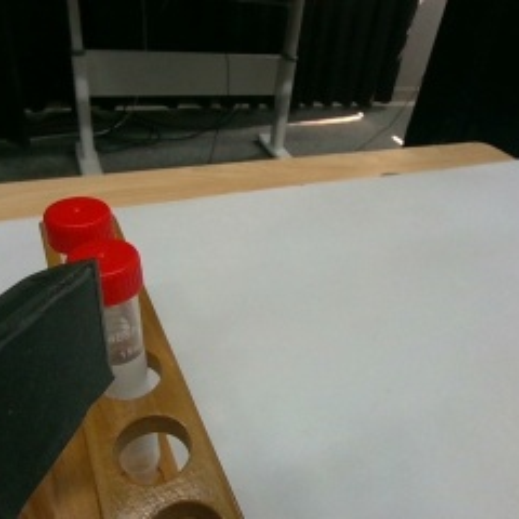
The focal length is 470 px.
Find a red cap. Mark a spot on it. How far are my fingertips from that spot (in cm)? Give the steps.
Where the fingertips would meet: at (332, 291), depth ≈ 11.4 cm
Red cap: at (115, 254), depth ≈ 13.8 cm
Forward = object depth - fingertip depth = 13.8 - 11.4 = 2.4 cm
Right of the fingertips ≈ -6.1 cm
Down from the fingertips ≈ -0.9 cm
Straight-line distance = √(forward² + right² + down²) = √(2.4² + (-6.1)² + (-0.9)²) = 6.6 cm
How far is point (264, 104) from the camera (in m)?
2.405
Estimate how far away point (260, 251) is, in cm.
37.6
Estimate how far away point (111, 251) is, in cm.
13.9
